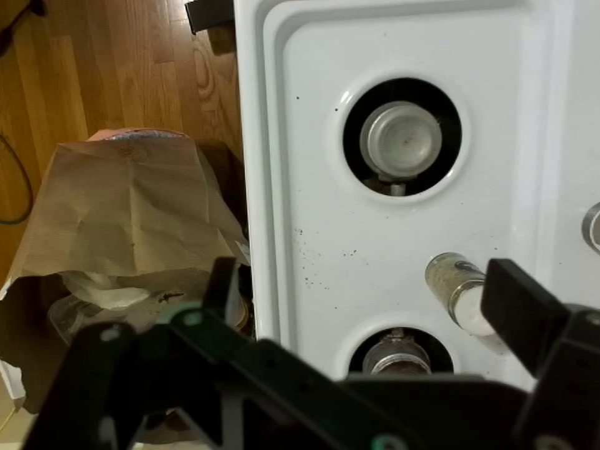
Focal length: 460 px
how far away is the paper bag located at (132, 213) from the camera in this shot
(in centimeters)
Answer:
Its depth is about 60.0 cm.
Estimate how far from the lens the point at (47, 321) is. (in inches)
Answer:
Estimated at 22.1 in.
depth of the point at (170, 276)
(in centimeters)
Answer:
Its depth is about 55.7 cm.
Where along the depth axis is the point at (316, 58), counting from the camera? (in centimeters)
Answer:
I'd estimate 39.1 cm.
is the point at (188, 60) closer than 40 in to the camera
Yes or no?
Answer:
No
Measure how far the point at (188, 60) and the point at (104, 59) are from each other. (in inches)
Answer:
I'd say 10.5 in.
